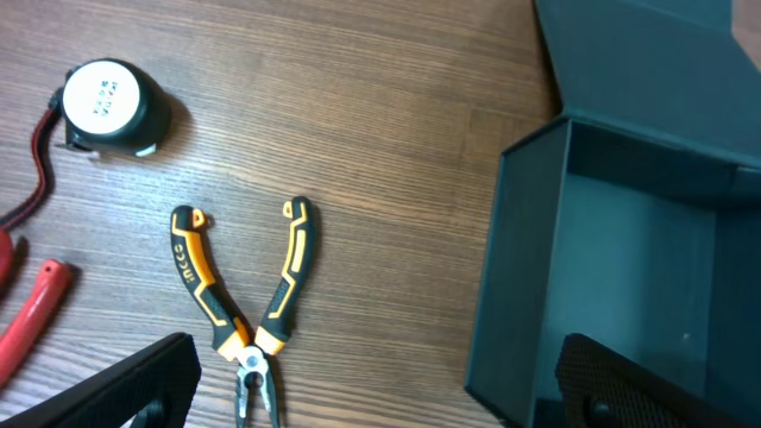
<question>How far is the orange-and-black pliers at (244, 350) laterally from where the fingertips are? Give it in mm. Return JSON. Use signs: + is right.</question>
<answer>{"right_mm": -85}</answer>
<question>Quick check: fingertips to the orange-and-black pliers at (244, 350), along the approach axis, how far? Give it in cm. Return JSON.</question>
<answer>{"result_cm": 10.8}</answer>
